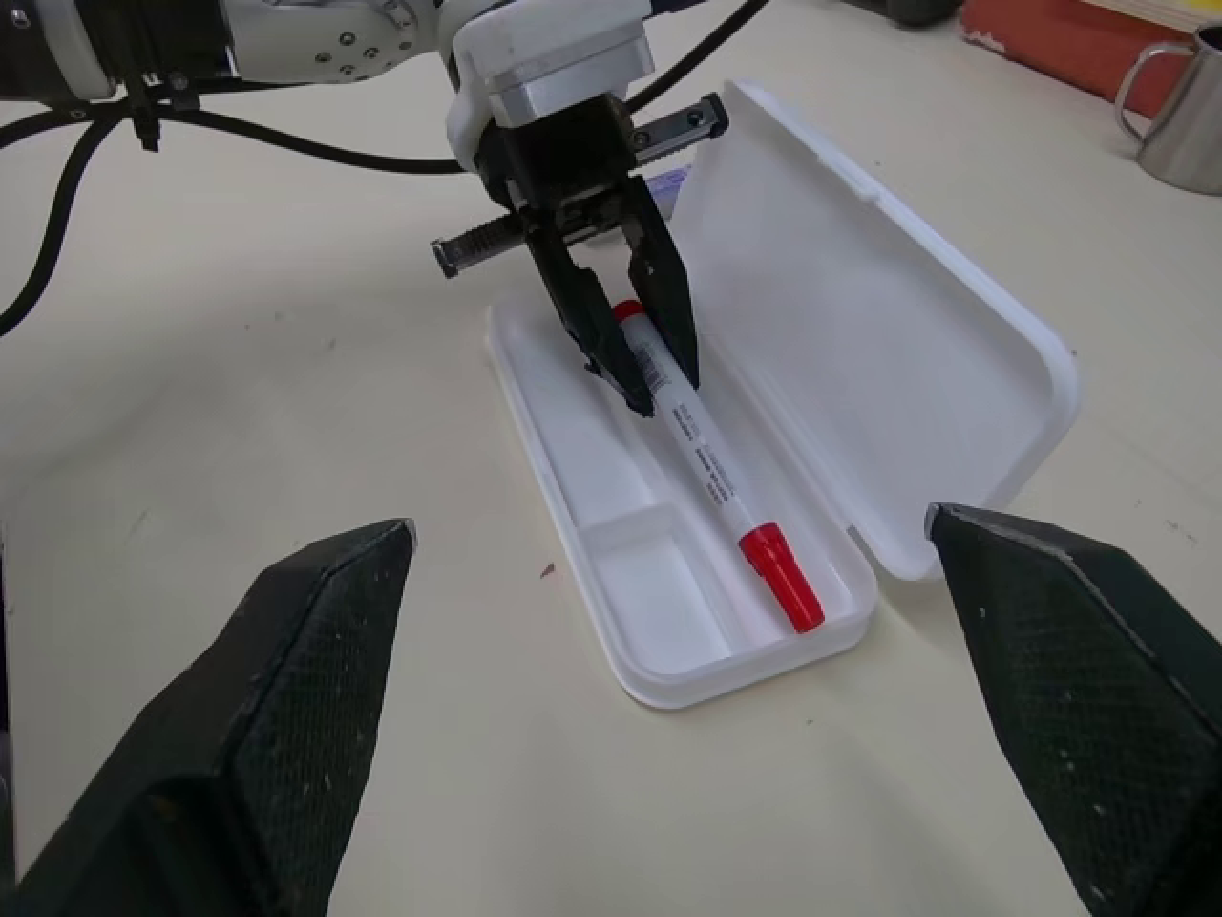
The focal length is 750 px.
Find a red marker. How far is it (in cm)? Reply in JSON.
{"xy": [701, 444], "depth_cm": 26.2}
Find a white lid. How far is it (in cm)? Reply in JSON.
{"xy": [909, 386], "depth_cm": 23.1}
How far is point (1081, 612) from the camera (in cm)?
7.1
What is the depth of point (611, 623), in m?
0.24
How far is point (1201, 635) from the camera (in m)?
0.06
